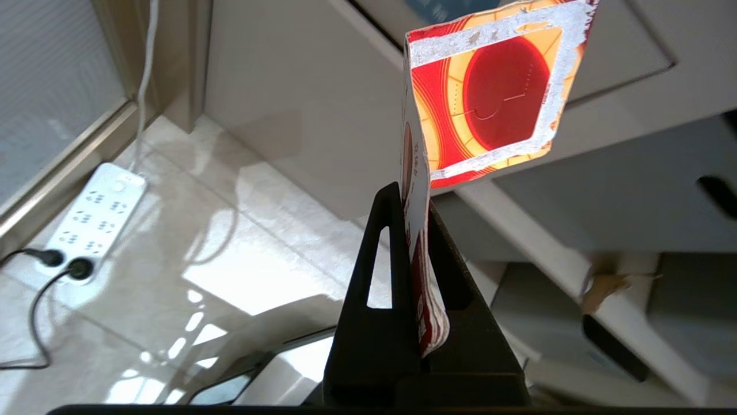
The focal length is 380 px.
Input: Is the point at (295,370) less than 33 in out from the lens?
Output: Yes.
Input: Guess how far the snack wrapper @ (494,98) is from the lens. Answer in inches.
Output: About 5 in.
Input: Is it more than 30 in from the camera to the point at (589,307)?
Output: No.
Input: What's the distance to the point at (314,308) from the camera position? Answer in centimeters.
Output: About 90 cm.
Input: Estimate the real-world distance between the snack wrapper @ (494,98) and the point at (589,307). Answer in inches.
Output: About 24 in.
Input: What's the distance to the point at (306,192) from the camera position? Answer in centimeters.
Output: About 89 cm.
